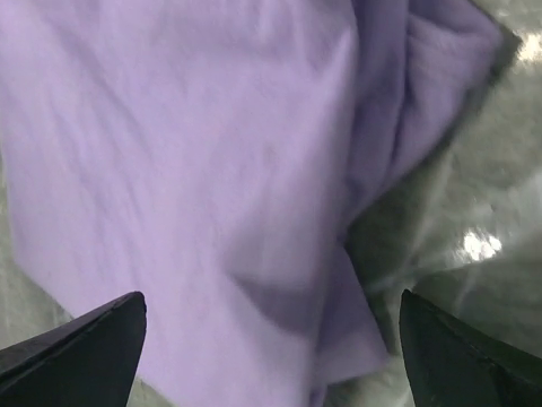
The purple fabric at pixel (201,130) is positioned to the gripper's left.
For the fingertips to be even with the purple fabric, the arm must advance 5.1 cm.
